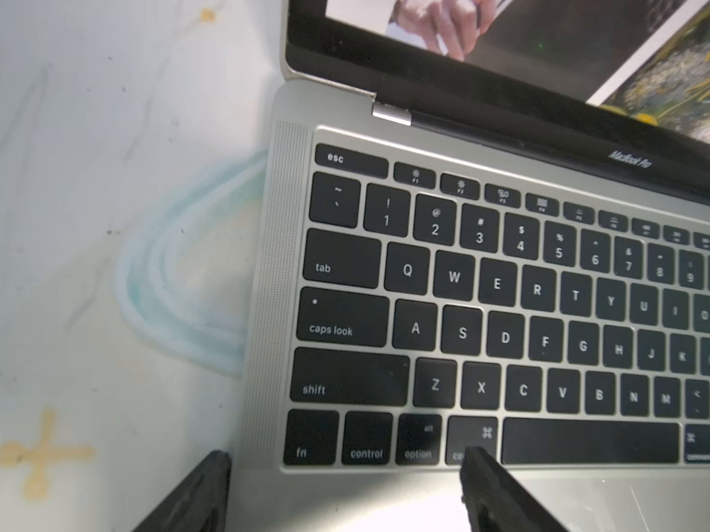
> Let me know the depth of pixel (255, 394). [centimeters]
Maybe 9.1 cm.
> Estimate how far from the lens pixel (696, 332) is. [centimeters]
The camera is 14.6 cm from pixel (696, 332).
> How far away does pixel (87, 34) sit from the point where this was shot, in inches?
Around 3.9 in.
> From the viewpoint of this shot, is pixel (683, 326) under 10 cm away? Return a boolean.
false
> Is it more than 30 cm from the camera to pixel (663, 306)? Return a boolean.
false
